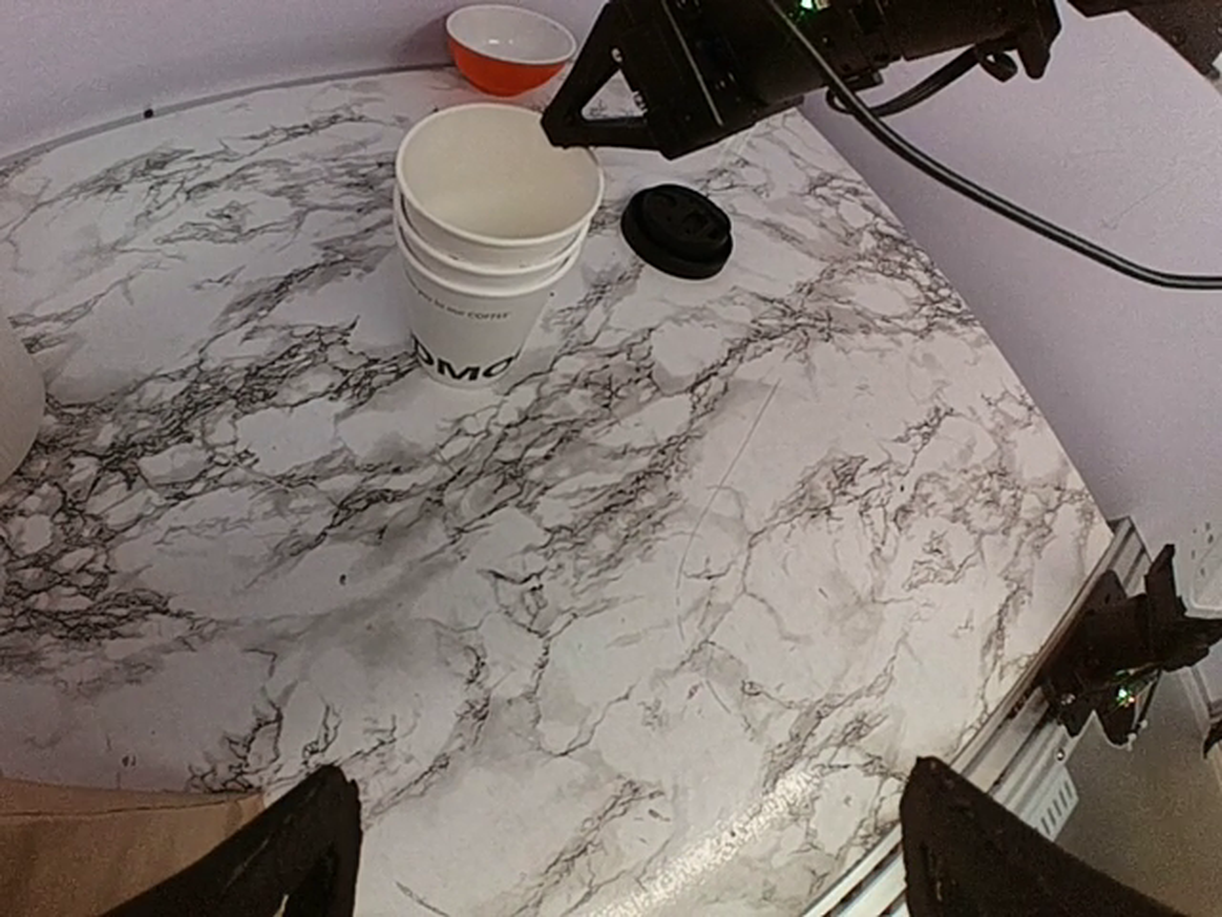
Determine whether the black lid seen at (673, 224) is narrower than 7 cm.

No.

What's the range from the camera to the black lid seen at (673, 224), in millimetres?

458 mm.

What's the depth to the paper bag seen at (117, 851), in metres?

0.138 m.

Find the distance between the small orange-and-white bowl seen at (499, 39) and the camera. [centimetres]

50.6 cm.

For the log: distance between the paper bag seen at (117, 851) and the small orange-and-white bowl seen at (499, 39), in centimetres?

64.4 cm.

